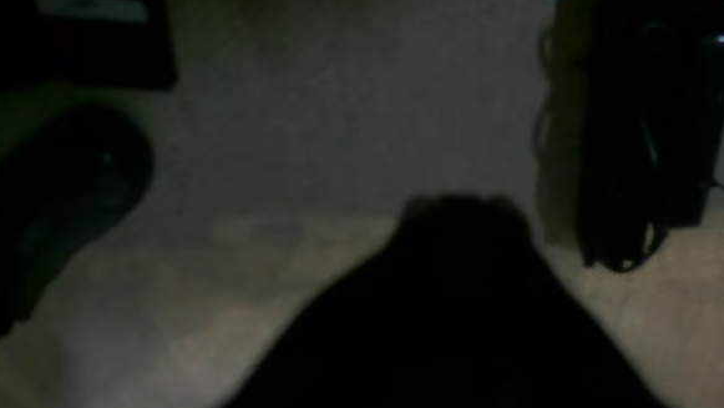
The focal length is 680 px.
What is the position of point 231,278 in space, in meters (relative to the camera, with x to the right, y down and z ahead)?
(-0.152, 0.091, 0.827)

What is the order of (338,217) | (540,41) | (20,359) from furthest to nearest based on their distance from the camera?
(20,359) → (338,217) → (540,41)

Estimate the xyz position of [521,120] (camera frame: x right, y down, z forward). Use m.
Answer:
(0.158, -0.081, 0.664)

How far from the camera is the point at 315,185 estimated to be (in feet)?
2.425

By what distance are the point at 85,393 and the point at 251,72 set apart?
22.29 inches

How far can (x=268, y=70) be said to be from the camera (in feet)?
2.234

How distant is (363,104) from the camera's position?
68.2 cm

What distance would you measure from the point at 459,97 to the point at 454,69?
0.029 metres

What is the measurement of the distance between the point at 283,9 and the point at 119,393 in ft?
1.998

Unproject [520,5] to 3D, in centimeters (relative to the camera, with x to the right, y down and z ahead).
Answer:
(14.2, -17.4, 61.0)

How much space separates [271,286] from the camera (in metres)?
0.823

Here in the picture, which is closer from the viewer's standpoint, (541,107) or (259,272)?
(541,107)

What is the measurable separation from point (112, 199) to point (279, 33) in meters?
0.254

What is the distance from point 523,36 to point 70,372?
742 mm

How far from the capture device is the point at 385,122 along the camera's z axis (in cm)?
69.0

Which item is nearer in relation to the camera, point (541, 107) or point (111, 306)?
point (541, 107)

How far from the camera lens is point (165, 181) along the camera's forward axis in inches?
30.14

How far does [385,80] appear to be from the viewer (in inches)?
26.24

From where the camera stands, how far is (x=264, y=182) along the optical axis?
0.749 meters

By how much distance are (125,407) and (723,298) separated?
816 mm

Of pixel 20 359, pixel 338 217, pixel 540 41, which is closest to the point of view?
pixel 540 41

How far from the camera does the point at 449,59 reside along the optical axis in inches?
25.44

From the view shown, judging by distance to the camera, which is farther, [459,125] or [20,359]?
[20,359]
